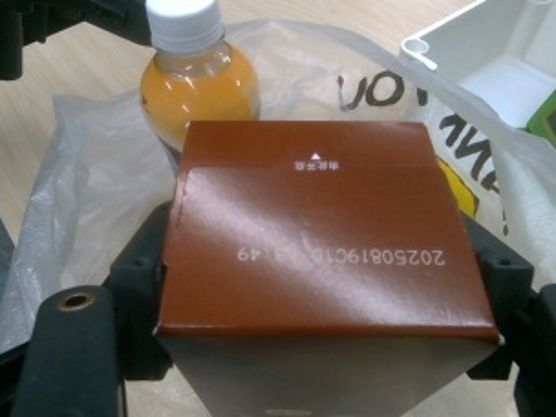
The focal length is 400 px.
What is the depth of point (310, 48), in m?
0.282
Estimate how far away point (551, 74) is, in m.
0.368
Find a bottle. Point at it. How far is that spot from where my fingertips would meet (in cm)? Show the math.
Where the fingertips would meet: at (298, 221), depth ≈ 11.2 cm
Bottle: at (194, 68), depth ≈ 17.1 cm
Ahead = object depth − fingertip depth = 17.1 − 11.2 = 5.9 cm
Right of the fingertips ≈ -4.0 cm
Down from the fingertips ≈ -6.2 cm
Distance = √(ahead² + right² + down²) = √(5.9² + (-4.0)² + (-6.2)²) = 9.4 cm
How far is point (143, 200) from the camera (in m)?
0.289
